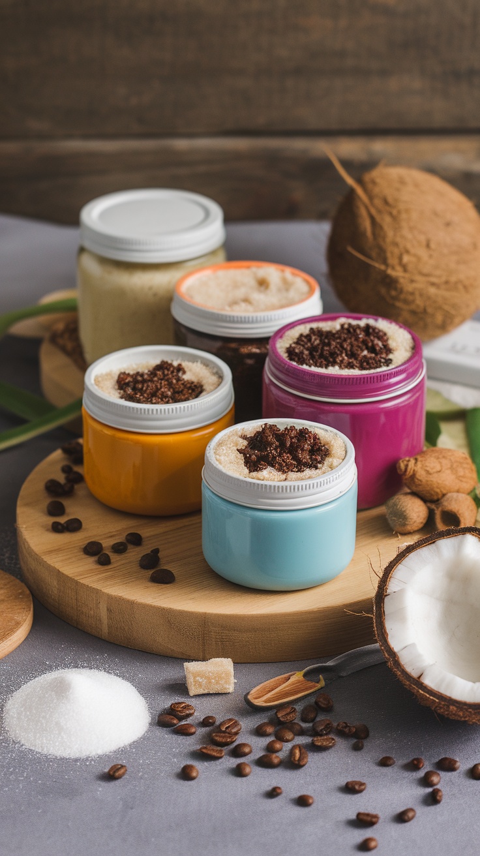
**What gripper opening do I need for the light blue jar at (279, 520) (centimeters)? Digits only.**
7.3

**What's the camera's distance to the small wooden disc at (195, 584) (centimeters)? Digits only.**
70.9

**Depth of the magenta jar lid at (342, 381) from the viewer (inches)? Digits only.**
28.9

